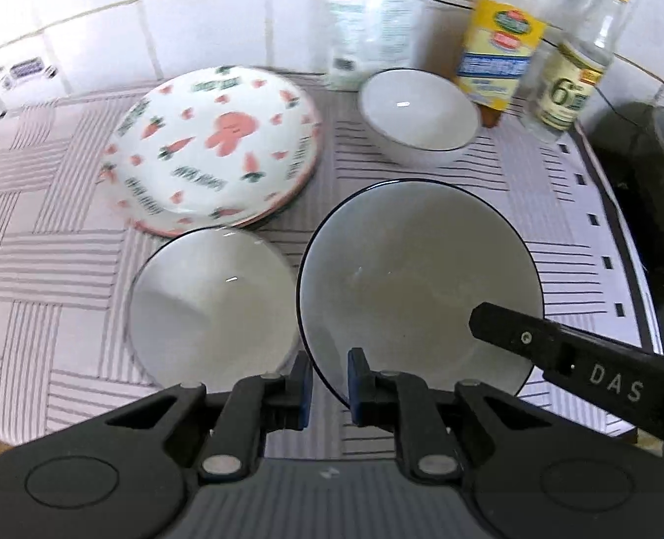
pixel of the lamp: not found
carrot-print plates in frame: YES
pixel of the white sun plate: no white sun plate in view
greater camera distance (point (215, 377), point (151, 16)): point (151, 16)
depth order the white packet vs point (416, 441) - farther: white packet
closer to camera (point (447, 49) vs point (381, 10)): point (381, 10)
